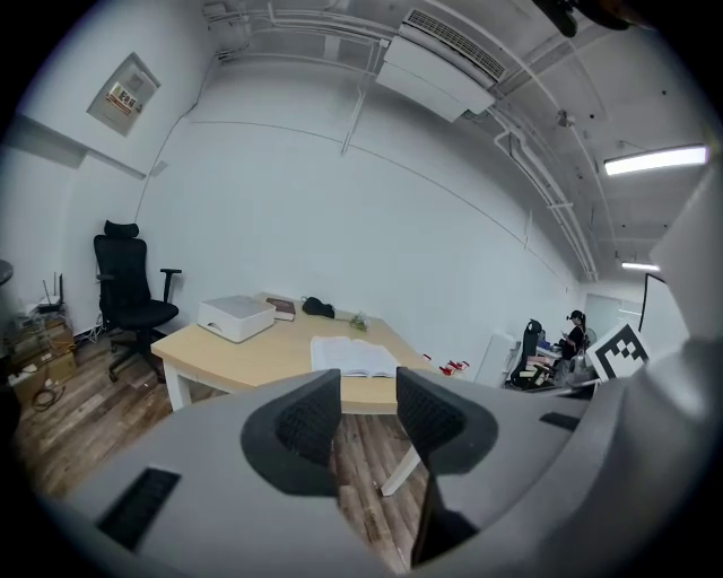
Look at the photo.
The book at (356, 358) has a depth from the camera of 1.9 ft.
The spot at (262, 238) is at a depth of 3.8 ft.
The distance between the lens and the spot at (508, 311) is 6.2 ft.
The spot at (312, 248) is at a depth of 4.1 ft.
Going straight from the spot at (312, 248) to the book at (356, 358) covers 3.1 ft.
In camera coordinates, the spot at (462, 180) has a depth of 4.9 ft.
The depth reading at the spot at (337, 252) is 4.3 ft.
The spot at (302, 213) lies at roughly 3.9 ft from the camera.
